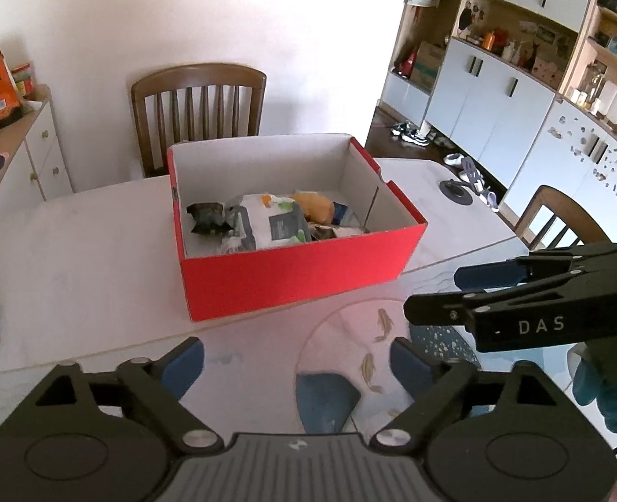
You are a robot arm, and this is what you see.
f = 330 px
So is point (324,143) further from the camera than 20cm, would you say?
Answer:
yes
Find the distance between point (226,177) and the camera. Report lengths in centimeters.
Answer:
~46.3cm
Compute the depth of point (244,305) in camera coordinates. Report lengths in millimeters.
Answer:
~360mm
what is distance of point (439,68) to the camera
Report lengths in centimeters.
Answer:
~209.1cm
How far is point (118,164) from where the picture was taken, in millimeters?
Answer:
~1052mm
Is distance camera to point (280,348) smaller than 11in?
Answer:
no
